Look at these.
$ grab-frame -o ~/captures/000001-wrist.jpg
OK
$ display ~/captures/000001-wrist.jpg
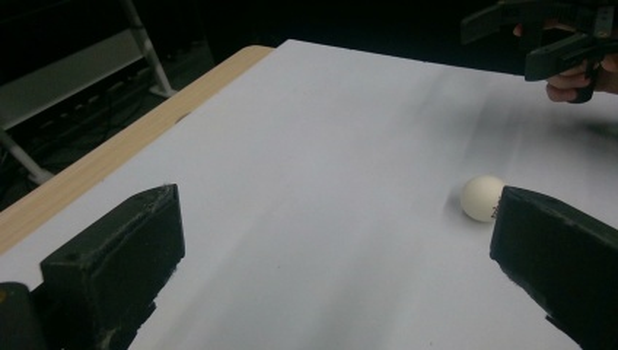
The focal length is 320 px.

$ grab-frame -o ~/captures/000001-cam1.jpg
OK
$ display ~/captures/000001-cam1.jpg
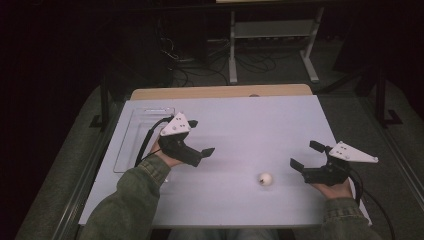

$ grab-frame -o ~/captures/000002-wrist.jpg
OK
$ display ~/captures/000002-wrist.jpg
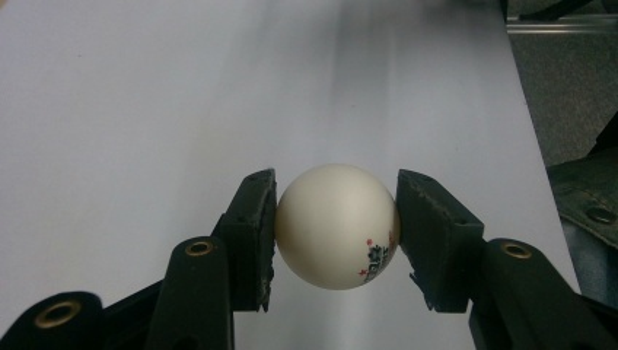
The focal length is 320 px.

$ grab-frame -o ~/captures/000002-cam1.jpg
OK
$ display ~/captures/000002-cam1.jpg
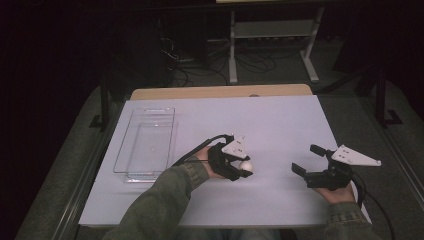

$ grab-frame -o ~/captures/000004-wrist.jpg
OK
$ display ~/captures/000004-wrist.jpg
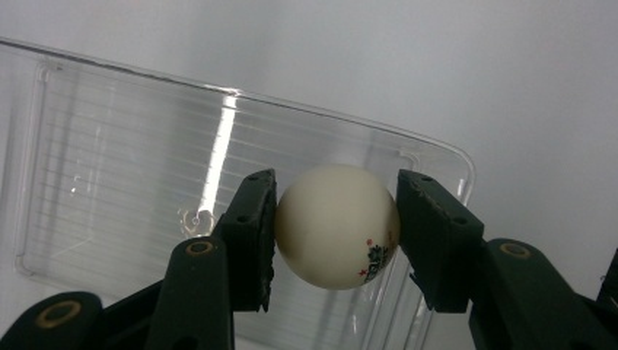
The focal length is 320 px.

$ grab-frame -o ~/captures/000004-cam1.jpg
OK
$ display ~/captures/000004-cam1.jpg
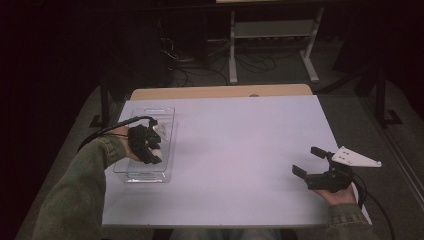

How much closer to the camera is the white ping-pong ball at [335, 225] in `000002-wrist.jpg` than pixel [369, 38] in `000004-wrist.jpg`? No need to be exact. 11 cm.
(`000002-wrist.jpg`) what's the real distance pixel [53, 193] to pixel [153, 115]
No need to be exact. Approximately 9 cm.
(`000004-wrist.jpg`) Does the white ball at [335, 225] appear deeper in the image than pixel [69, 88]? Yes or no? No.
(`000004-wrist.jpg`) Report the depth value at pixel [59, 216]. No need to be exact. Approximately 23 cm.
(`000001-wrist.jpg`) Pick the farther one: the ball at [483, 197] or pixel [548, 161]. Pixel [548, 161].
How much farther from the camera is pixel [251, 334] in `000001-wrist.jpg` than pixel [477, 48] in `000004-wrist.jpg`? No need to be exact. 5 cm.
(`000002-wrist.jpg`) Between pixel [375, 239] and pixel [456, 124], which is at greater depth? Pixel [456, 124].
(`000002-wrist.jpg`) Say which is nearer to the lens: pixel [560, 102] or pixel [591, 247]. Pixel [591, 247].
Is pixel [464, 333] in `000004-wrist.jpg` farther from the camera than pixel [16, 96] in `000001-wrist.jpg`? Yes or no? No.
